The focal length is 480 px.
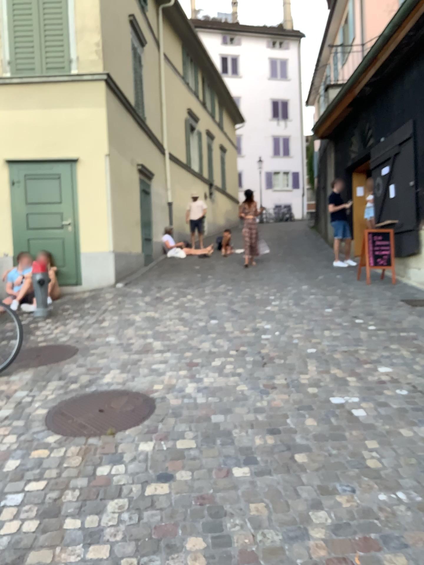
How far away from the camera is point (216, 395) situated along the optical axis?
3459 millimetres

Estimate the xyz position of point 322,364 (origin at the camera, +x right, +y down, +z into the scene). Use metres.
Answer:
(0.94, 0.74, 4.05)

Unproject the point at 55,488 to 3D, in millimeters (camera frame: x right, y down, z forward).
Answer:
(-777, 1055, 2385)

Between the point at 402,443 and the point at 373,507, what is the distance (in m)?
0.67

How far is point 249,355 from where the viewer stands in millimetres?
4336

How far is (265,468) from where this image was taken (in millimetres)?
2516

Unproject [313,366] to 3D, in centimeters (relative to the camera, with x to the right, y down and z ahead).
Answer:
(86, 75, 400)

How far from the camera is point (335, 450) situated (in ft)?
8.79

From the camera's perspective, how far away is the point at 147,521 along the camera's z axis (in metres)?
2.12

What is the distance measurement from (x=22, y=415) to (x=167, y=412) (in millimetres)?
989

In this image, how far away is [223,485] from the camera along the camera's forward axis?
2.37 m

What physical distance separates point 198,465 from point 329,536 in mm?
790

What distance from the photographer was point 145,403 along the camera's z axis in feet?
11.0

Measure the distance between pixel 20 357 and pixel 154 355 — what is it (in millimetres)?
1230

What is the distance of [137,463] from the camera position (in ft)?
8.46

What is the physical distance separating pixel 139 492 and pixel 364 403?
169 cm

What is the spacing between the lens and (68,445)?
9.18 feet
